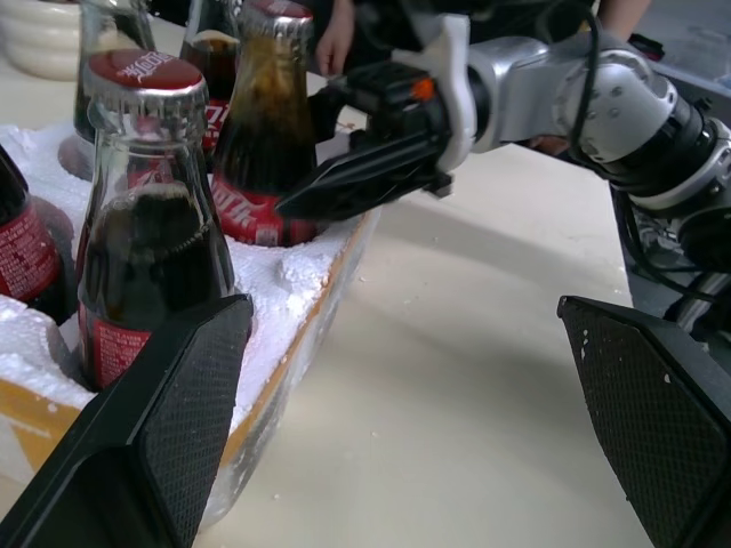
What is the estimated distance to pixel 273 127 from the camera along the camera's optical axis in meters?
0.193

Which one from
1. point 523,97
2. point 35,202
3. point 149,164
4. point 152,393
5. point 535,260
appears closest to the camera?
point 152,393

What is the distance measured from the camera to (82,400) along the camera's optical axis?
12.5cm

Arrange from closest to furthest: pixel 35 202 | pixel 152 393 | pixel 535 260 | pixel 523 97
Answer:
1. pixel 152 393
2. pixel 35 202
3. pixel 523 97
4. pixel 535 260

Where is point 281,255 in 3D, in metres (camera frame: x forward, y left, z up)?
(0.198, 0.037, 0.010)

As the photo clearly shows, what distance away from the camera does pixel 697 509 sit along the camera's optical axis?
0.061 metres

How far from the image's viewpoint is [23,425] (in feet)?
0.450

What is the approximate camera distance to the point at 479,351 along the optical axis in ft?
1.042

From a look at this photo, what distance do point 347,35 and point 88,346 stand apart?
0.817 m

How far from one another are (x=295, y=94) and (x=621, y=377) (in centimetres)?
16.4

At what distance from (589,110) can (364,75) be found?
13.0 cm

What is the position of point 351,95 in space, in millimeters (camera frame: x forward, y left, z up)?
(235, 7, 95)

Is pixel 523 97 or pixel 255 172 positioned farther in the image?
pixel 523 97

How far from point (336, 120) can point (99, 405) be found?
22.9 centimetres

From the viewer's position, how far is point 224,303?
3.59 inches

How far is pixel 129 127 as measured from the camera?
114 mm

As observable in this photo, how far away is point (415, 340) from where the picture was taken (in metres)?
0.311

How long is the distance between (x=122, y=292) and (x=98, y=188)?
0.030 meters

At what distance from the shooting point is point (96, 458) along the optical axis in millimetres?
54

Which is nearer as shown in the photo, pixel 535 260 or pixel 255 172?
pixel 255 172

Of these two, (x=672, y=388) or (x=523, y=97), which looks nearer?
(x=672, y=388)

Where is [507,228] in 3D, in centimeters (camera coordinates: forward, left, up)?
(46.9, -14.7, 5.0)

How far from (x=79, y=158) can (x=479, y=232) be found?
1.128 feet
